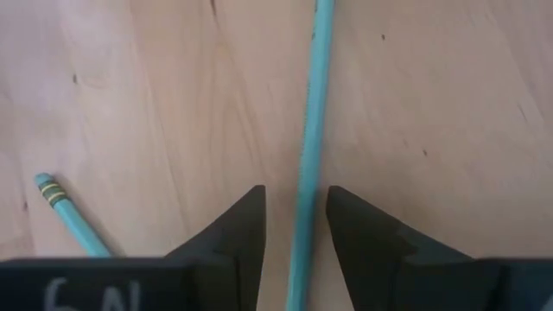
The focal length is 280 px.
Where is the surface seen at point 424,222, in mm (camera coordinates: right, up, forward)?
(45, -21, 83)

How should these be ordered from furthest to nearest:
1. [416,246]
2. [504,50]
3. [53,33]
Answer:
[53,33] > [504,50] > [416,246]

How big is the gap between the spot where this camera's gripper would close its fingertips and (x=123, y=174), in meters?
0.073

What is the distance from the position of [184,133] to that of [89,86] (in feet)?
0.169

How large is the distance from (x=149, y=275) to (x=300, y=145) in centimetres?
6.6

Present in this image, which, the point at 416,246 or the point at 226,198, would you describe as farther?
the point at 226,198

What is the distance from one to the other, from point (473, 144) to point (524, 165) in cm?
1.4

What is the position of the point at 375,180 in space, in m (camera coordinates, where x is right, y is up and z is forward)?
(0.031, -0.008, 0.087)

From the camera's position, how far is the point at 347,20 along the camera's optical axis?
91 mm

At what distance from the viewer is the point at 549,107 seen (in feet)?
0.250

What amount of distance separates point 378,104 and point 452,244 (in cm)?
4.6

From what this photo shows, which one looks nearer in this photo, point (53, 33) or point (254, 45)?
point (254, 45)

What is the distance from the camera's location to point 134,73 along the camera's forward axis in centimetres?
11.3

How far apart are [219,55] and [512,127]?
9.5cm

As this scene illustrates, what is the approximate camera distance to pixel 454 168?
82 millimetres

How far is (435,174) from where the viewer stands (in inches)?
3.26

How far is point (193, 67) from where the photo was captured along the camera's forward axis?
4.16 inches

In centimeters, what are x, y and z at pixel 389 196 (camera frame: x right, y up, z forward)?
(3.5, -1.3, 8.6)

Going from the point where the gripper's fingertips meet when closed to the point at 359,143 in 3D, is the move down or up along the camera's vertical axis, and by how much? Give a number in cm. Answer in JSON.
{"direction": "up", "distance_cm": 2.2}

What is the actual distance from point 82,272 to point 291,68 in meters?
0.081

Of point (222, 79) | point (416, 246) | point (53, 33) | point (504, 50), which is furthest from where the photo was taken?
point (53, 33)

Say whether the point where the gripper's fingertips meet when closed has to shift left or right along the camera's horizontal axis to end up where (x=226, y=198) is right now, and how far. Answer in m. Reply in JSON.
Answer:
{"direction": "left", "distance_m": 0.028}

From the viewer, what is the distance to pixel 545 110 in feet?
0.250

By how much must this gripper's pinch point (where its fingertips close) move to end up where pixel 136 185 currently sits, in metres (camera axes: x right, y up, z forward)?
(-0.066, 0.006, 0.001)

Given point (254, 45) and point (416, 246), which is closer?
point (416, 246)

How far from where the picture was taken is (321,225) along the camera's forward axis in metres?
0.093

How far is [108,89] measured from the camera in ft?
0.380
